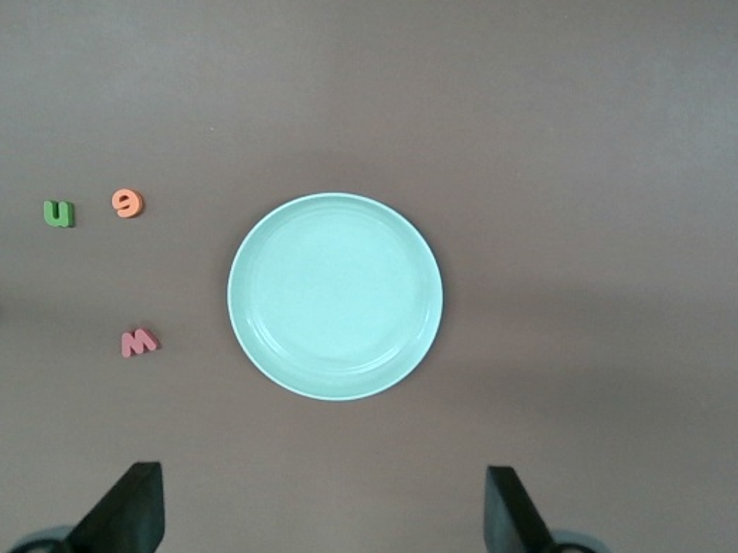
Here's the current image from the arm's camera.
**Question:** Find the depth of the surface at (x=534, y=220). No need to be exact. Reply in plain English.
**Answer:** 513 mm.

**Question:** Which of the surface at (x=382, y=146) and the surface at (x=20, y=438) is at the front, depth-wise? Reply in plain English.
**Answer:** The surface at (x=382, y=146), I think.

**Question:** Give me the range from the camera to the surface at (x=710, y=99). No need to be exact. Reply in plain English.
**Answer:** 486 mm.

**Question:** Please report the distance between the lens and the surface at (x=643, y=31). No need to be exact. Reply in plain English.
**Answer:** Around 475 mm.

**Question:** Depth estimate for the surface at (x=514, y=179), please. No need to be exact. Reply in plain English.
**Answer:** It's roughly 505 mm from the lens.

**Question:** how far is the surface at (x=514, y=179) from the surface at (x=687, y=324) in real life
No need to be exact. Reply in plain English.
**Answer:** approx 223 mm

